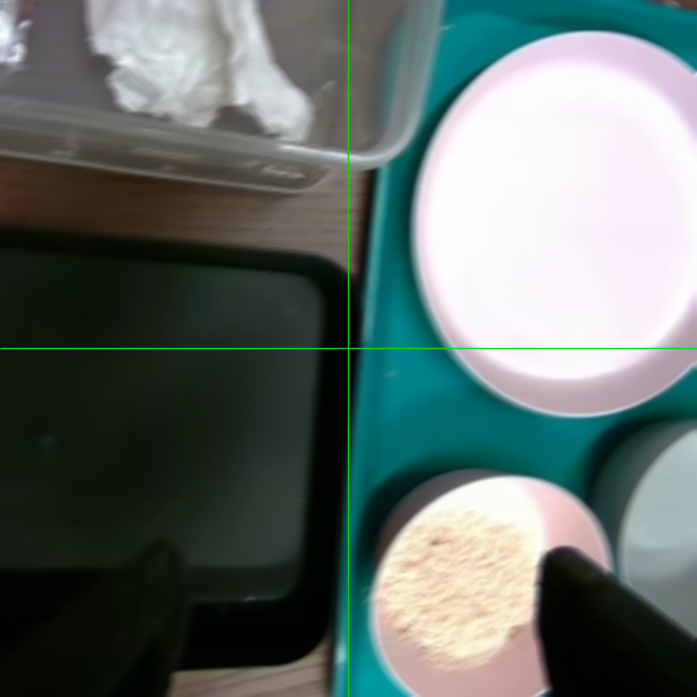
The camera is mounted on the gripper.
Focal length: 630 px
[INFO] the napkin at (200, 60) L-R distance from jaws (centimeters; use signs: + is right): -7
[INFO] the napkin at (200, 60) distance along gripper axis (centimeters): 20
